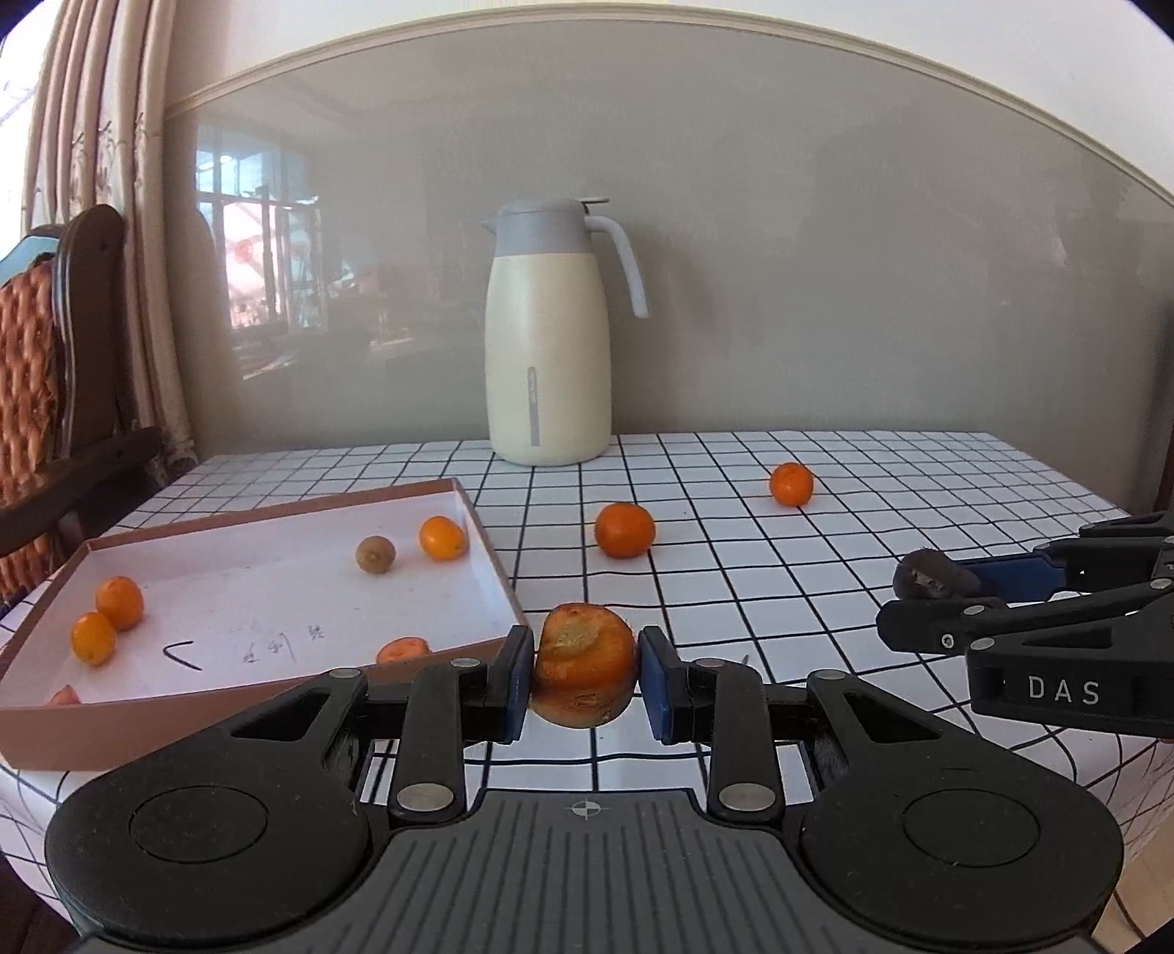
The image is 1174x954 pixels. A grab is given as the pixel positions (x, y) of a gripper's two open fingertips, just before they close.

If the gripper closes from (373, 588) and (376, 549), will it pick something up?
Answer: Yes

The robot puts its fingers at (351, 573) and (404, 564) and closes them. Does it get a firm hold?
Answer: Yes

